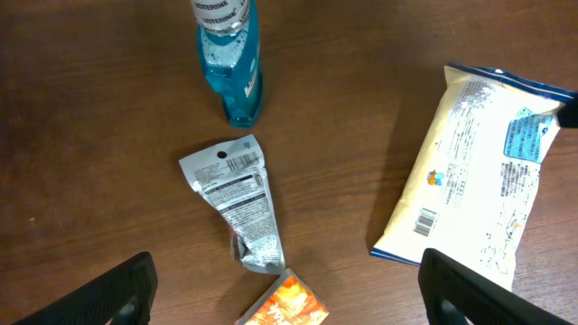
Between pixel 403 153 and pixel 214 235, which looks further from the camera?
pixel 403 153

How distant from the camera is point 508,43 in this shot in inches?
13.68

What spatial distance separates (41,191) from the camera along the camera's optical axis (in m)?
0.289

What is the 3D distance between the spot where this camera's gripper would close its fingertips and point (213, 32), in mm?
142

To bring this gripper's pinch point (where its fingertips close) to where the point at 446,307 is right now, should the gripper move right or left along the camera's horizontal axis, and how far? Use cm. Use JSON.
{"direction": "right", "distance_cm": 4.5}

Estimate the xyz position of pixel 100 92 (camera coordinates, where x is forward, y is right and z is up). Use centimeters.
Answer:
(30.7, -20.0, 7.4)

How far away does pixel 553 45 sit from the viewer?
0.351m

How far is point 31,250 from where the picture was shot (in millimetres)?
281

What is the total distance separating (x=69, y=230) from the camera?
28.6cm

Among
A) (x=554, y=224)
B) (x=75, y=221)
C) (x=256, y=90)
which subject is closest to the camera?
(x=256, y=90)

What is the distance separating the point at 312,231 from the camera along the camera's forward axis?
30.2cm

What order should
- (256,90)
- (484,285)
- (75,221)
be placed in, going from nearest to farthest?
(484,285) → (256,90) → (75,221)

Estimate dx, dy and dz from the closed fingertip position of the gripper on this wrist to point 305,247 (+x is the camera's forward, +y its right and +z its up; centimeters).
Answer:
(20.3, 1.7, -5.3)

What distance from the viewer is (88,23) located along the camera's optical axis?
0.318 m

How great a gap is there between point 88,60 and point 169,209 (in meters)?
0.185

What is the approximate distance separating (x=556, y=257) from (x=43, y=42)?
23.63 inches

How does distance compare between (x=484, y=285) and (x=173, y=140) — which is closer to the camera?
(x=484, y=285)

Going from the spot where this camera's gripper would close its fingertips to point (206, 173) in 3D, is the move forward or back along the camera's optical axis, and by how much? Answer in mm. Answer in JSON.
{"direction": "forward", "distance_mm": 181}

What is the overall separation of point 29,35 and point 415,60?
1.397 ft

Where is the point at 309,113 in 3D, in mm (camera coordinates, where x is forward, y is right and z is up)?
(319, 21, 54)

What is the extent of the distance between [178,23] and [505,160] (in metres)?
0.374

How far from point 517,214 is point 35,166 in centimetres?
48.2

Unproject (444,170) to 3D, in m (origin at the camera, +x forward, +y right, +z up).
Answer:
(0.285, 0.151, -0.007)

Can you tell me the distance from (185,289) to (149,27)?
281mm

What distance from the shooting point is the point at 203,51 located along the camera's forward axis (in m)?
0.181

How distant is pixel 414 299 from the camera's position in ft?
0.981
